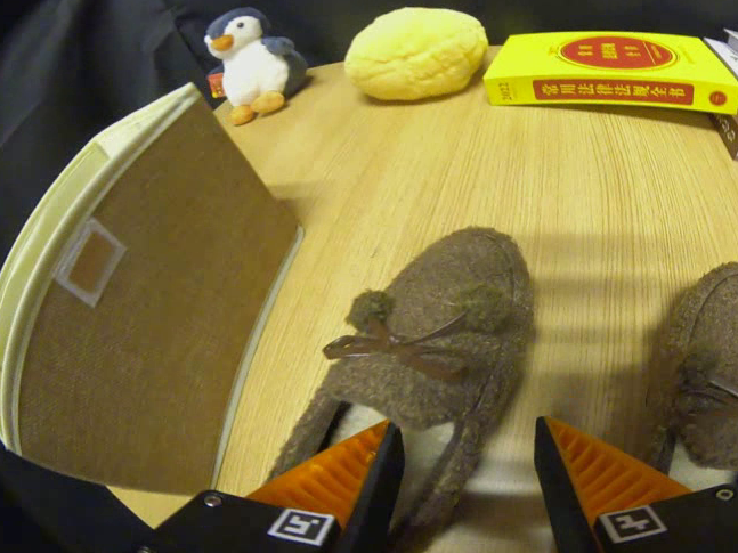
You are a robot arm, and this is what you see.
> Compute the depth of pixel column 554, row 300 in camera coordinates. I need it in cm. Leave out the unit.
21.1
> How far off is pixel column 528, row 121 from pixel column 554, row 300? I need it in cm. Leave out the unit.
22.2
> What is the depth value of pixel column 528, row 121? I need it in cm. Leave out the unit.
31.3
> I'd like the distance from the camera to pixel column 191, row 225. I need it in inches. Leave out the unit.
8.3
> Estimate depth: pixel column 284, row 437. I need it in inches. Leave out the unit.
9.0
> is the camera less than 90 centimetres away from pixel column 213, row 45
yep
